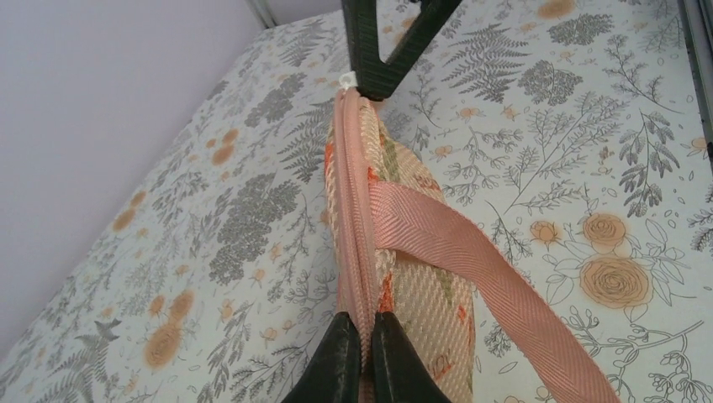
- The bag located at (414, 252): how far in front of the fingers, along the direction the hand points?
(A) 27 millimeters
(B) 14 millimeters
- (A)
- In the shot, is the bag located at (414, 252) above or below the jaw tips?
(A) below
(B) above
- (B)
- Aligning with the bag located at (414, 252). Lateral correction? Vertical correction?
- right by 16 millimeters / up by 7 millimeters
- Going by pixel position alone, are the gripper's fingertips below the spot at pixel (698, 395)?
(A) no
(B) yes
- (A)
